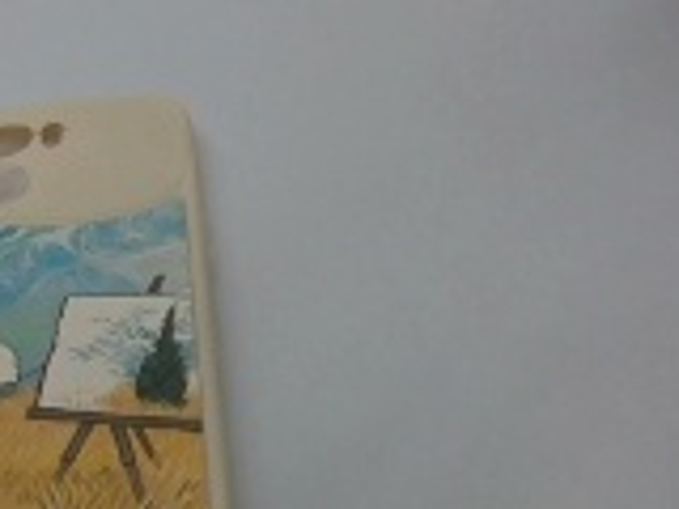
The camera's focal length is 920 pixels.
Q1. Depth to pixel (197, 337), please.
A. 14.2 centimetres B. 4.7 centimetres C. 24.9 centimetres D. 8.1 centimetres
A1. C

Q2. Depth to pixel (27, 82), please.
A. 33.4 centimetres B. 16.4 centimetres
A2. A

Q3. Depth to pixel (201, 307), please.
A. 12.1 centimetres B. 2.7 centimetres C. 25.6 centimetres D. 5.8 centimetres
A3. C

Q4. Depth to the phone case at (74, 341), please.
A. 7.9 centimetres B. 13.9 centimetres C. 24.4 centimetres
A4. C

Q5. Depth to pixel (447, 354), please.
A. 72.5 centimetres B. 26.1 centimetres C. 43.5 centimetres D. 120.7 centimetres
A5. B

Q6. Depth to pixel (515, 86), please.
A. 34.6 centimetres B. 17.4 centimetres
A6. A

